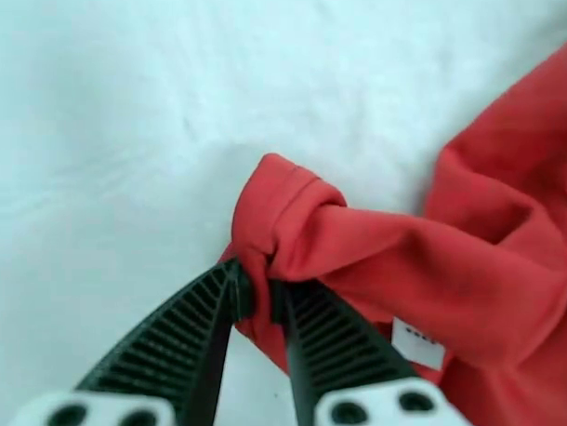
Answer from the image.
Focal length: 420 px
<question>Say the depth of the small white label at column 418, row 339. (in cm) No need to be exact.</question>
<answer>13cm.</answer>
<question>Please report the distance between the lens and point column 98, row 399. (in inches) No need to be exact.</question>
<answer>3in.</answer>
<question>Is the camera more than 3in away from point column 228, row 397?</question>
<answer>Yes.</answer>
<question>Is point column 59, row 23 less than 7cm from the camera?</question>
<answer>No.</answer>
